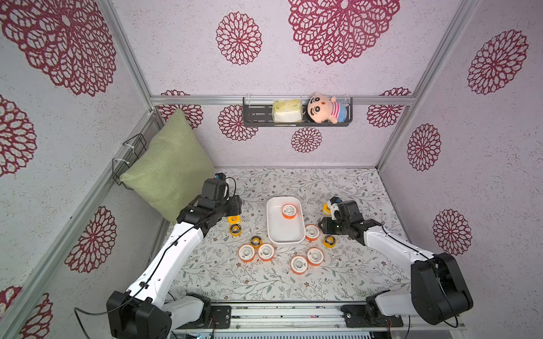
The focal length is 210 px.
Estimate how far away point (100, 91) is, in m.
0.693
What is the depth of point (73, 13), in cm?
60.1
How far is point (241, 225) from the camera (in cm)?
99.5
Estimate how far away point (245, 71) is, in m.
0.874
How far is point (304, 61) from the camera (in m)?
0.850
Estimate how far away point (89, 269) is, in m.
0.658
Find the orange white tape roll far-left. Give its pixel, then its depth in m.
(289, 211), 1.033 m
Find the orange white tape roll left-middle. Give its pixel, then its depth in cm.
(246, 253), 90.4 cm
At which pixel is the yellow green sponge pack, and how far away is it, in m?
(283, 111), 0.920 m
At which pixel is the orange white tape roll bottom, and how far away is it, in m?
(299, 264), 0.878 m
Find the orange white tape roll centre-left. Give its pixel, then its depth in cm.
(266, 251), 90.5 cm
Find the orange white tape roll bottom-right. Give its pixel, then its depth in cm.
(315, 256), 89.8 cm
